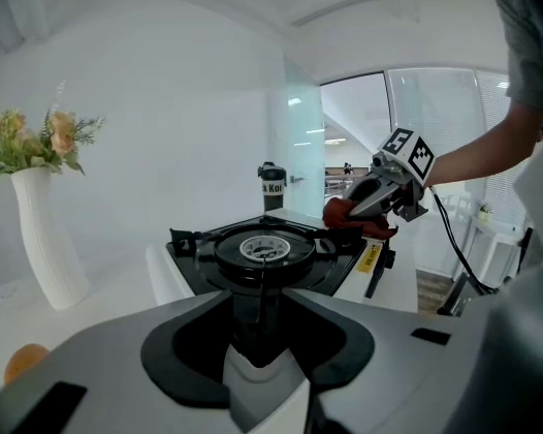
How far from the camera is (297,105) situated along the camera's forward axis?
1.46 m

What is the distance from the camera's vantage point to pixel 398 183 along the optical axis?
0.22 meters

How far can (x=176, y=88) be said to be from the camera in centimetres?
64.8

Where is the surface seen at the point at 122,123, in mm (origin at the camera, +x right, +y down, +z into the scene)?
(-737, -473, 502)

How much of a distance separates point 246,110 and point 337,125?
256.4 cm

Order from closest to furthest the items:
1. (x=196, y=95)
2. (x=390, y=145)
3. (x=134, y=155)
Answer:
(x=390, y=145), (x=134, y=155), (x=196, y=95)

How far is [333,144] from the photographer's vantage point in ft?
13.54

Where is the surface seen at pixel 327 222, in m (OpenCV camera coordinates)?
(0.101, 0.010, 0.273)

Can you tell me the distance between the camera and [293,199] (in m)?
1.67

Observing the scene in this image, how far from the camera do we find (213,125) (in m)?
0.88

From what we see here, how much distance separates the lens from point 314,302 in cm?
7.8

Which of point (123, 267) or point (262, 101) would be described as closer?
point (123, 267)

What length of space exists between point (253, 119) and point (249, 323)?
4.348ft

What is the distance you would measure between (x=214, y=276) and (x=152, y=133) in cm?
91.2

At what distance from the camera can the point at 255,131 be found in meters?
1.14

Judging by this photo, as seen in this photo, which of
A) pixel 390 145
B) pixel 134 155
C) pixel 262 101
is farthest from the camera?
pixel 262 101

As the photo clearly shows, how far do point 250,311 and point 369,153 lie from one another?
15.876 feet

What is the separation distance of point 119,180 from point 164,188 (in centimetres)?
24.7

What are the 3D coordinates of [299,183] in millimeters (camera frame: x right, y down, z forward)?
(317, -371, 1699)

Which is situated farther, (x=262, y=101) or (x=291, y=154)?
(x=291, y=154)

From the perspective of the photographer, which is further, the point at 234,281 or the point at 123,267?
the point at 123,267

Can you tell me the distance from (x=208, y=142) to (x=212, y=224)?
551 millimetres

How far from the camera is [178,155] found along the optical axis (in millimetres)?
765
